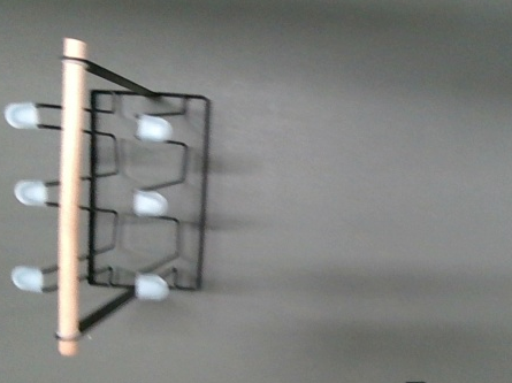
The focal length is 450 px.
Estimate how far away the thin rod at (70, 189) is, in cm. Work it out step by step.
Actual span ≈ 25.3 cm
Opposite edges: (66, 354), (75, 39)
Span in pixels = sqrt((75 - 66)^2 + (354 - 39)^2) = 315 px
Depth = focal length * actual span / span in pixels = 450 * 25.3 / 315 = 36.1 cm
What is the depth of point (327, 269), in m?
0.536
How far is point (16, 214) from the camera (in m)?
0.529
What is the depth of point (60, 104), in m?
0.511
